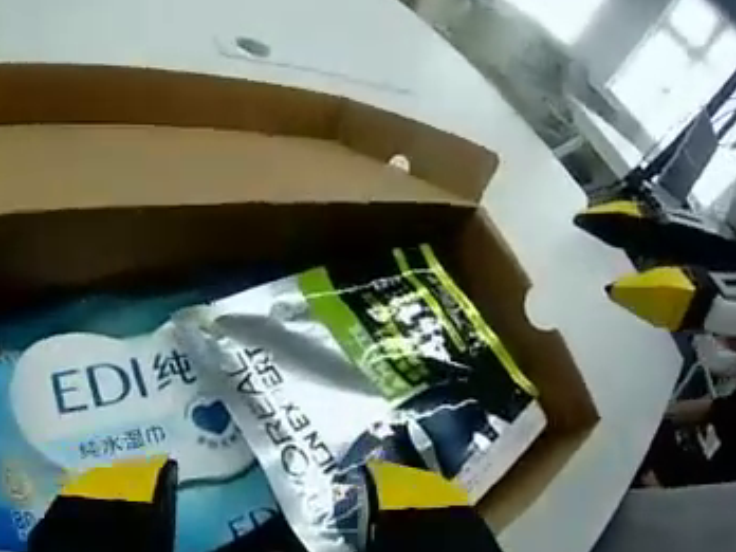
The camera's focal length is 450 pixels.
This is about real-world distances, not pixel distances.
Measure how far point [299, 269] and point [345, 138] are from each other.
Straight line: 177 mm.

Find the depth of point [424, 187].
Estimated at 280 mm.

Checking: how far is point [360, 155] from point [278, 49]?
Close to 238 mm.

